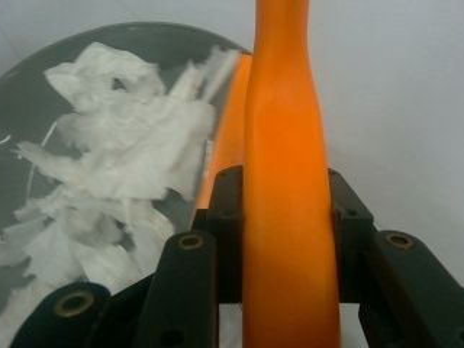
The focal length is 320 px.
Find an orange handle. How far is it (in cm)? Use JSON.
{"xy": [292, 308], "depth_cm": 7.3}
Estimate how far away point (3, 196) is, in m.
0.194
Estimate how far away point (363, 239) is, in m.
0.078
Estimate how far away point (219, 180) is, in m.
0.098
